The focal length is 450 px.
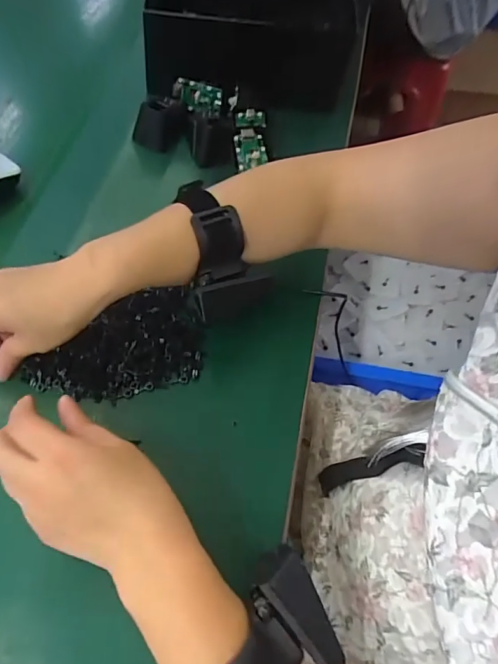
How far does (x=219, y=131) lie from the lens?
48.1 centimetres

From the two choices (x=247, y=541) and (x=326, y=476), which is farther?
(x=326, y=476)

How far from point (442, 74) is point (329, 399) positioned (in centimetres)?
102.5

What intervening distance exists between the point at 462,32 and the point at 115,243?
104.4 cm

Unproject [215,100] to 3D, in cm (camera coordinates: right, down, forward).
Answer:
(-4.1, -25.4, 52.0)

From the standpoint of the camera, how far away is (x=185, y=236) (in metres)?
0.325

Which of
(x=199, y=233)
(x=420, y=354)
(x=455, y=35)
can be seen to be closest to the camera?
(x=199, y=233)

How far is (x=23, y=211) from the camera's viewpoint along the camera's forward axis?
46.7 cm

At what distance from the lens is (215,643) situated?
208 millimetres

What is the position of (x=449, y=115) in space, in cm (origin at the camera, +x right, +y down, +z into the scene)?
(59.1, -64.3, 149.5)

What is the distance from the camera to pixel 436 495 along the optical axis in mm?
270

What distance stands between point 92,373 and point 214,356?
102 millimetres

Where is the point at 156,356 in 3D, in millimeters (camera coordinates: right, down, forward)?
(-79, 22, 368)

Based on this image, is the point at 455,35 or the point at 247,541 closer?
the point at 247,541

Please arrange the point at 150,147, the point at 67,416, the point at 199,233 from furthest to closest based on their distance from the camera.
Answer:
the point at 150,147 → the point at 199,233 → the point at 67,416

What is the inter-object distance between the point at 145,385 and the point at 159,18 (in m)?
0.392

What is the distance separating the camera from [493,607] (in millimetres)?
220

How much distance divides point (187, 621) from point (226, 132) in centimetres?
44.1

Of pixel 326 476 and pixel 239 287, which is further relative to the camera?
pixel 326 476

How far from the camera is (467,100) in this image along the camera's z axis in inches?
58.48

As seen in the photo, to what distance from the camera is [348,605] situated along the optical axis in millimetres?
343

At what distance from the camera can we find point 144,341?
371mm

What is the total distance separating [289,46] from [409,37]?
54.6 centimetres
